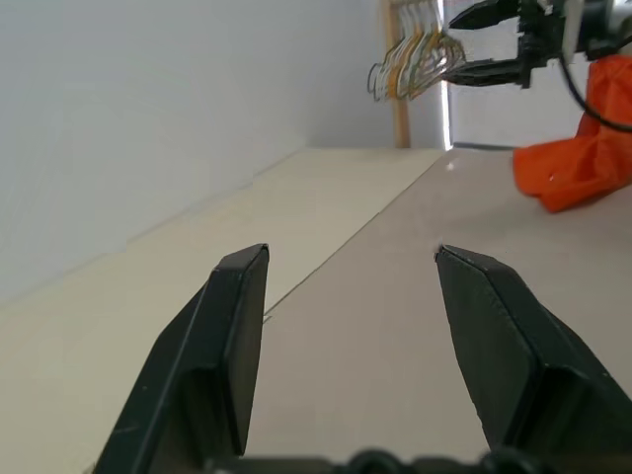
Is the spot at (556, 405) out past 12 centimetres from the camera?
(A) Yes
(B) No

(B) No

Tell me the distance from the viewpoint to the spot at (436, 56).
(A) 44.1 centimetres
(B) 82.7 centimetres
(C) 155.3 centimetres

(B) 82.7 centimetres

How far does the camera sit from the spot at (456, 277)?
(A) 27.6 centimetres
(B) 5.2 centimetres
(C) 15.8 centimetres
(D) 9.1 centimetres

(D) 9.1 centimetres

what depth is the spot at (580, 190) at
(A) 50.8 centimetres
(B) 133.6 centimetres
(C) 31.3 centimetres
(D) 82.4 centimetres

(A) 50.8 centimetres

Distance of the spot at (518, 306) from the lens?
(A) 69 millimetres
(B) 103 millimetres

(A) 69 millimetres

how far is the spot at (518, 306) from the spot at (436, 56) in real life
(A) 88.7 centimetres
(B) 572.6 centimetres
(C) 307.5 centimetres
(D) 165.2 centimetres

(A) 88.7 centimetres

